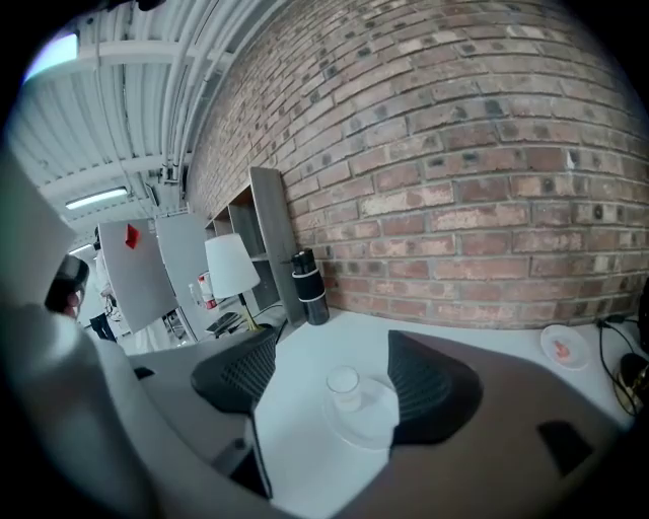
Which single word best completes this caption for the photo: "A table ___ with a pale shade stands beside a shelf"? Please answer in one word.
Lamp

Depth reading at the cup at pixel (343, 383), in inches? Digits only.
8.1

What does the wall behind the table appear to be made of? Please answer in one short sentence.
The wall appears to be made of bricks.

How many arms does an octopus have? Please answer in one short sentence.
An octopus has eight arms.

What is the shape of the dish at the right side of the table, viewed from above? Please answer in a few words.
Round, like a disc

